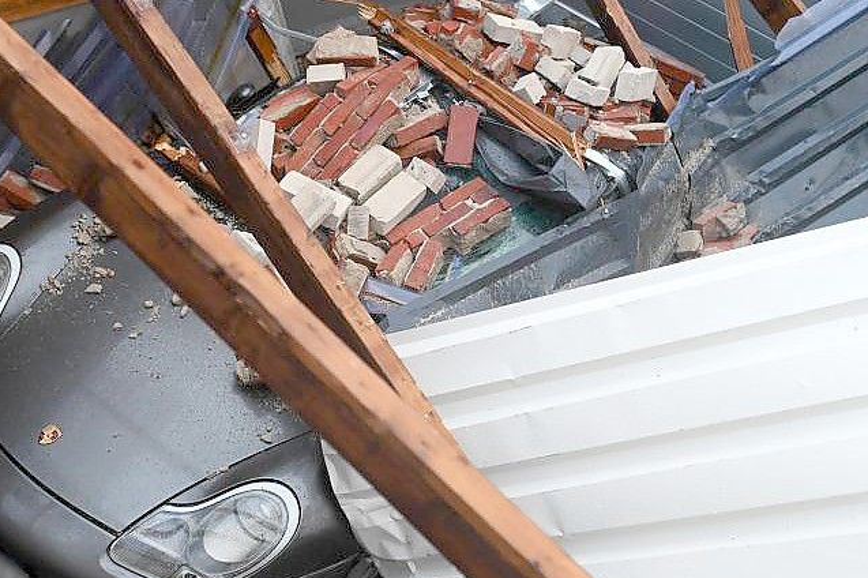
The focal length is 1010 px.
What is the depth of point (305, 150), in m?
3.61
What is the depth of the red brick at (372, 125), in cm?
361.5
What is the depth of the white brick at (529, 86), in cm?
380.9
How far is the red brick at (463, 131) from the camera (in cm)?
356.8
